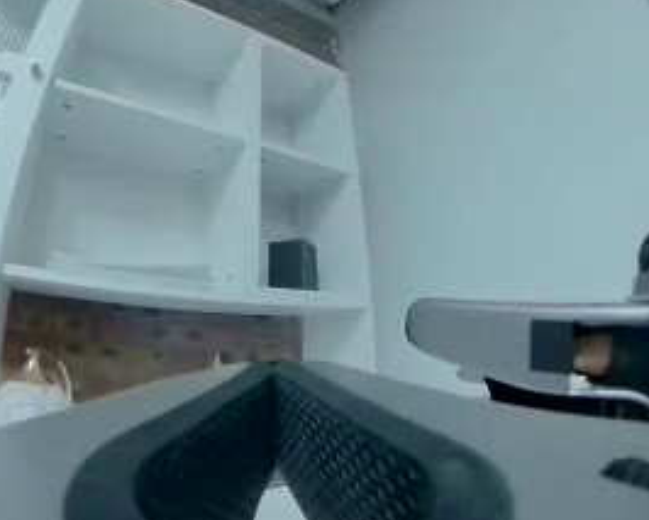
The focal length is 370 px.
pixel column 430, row 147 further than 250 cm from cam
(1) No
(2) Yes
(1)
Which is the far one, pixel column 45, row 206 or pixel column 215, row 10?
(1) pixel column 215, row 10
(2) pixel column 45, row 206
(1)
How far is pixel column 359, row 72 from me, looking through this camera?
(1) 82.0 cm
(2) 49.1 cm
(3) 137.0 cm
(4) 29.4 cm
(3)
How far does pixel column 396, row 3 lie from the point of view of this shot?
(1) 122.4 cm
(2) 65.2 cm
(1)
Which is the far one, pixel column 408, row 167 or pixel column 28, row 18?
(1) pixel column 28, row 18
(2) pixel column 408, row 167
(2)
What's the spatial distance between pixel column 215, row 10 and pixel column 408, row 167?
(1) 88.0 cm
(2) 152.2 cm
(3) 50.9 cm
(1)
